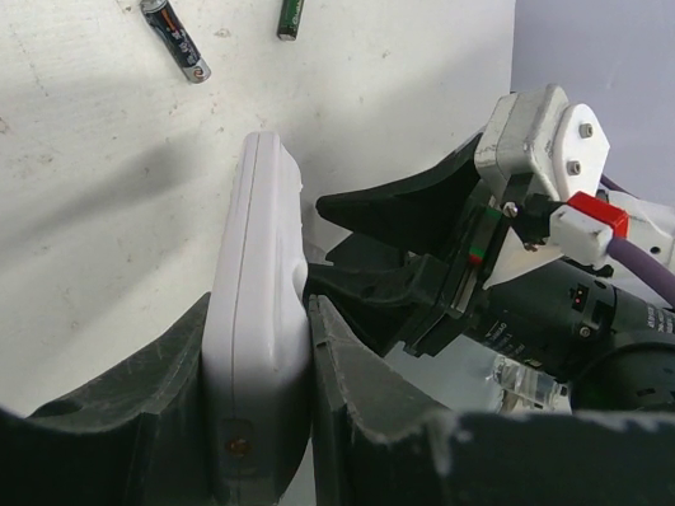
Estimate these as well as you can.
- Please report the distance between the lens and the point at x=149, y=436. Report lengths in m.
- 0.064 m.
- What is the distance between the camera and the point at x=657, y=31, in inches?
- 25.9 in.
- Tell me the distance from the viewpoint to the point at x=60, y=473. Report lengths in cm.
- 4.6 cm.
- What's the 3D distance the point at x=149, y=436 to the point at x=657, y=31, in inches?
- 30.1 in.
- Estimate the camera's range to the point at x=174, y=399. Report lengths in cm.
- 7.8 cm.
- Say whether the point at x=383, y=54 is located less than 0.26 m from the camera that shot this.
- No.
